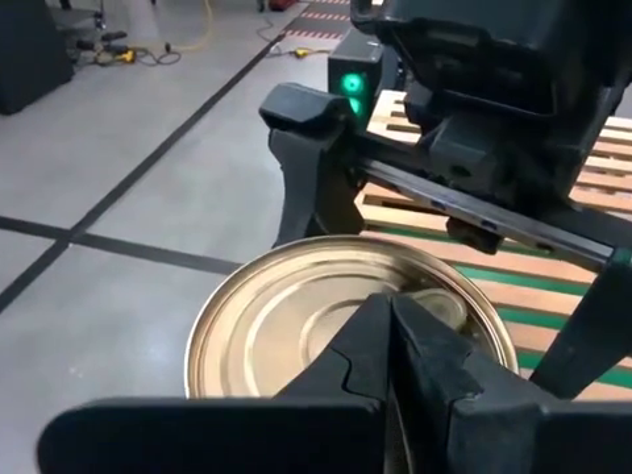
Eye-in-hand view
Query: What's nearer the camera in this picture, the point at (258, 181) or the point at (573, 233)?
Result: The point at (573, 233)
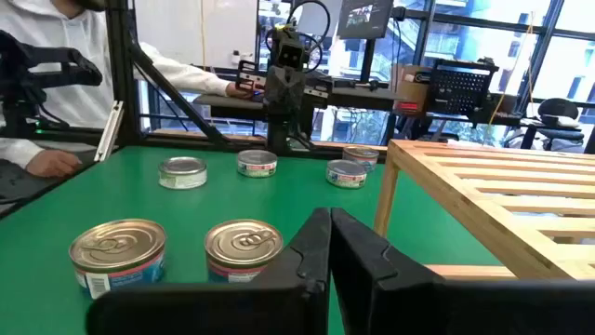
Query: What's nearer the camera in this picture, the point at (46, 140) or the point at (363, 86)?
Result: The point at (46, 140)
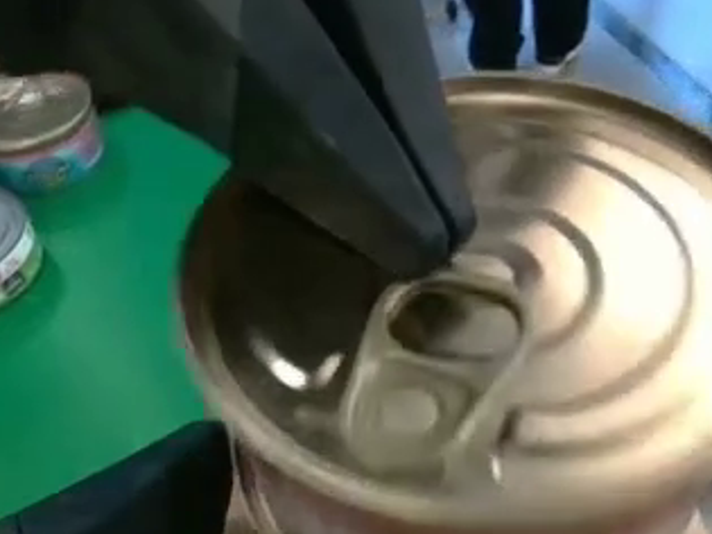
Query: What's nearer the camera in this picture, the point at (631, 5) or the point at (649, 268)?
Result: The point at (649, 268)
